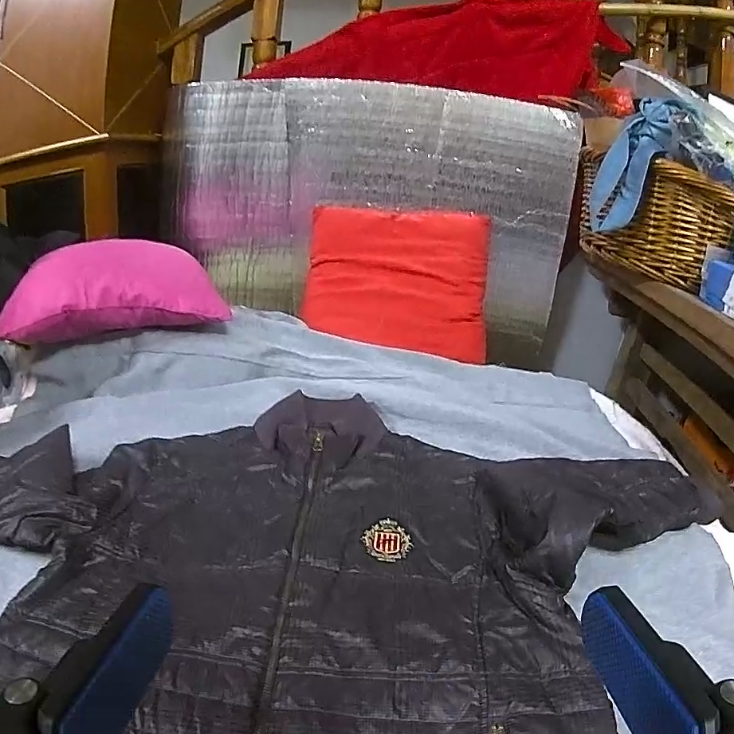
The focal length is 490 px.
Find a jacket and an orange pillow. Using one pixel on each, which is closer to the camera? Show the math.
Jacket: pixel (334, 637), depth ≈ 35.6 cm
Orange pillow: pixel (398, 279), depth ≈ 97.6 cm
Comparison: 35.6 < 97.6
Closer: jacket
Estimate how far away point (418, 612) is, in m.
0.385
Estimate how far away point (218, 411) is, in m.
0.662
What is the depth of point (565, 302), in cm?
112.8
